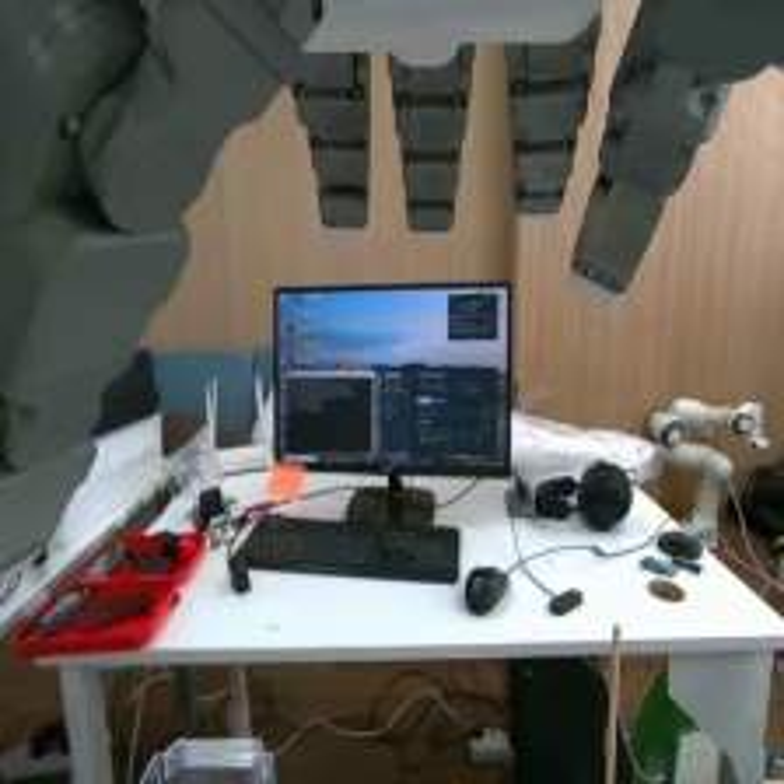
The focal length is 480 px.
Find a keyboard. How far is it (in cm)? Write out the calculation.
Position in the image: (306, 544)
Endpoints: (247, 542), (456, 556)
Size in the image = √((456 − 247)² + (556 − 542)²) = 209 px
True size ≈ 42.5 cm
Distance from the camera = focal length × true size ÷ size in the image = 480 × 42.5 ÷ 209 = 97.6 cm
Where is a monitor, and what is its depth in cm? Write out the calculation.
Position in the image: (397, 383)
Endpoints: (278, 400), (509, 400)
Size in the image = 509 − 278 = 231 px
True size ≈ 52.7 cm
Distance from the camera = focal length × true size ÷ size in the image = 480 × 52.7 ÷ 231 = 109.5 cm
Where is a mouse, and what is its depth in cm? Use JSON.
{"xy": [484, 586], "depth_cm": 80.5}
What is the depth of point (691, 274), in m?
2.618
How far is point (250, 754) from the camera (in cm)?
41.5
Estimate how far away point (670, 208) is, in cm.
256.7
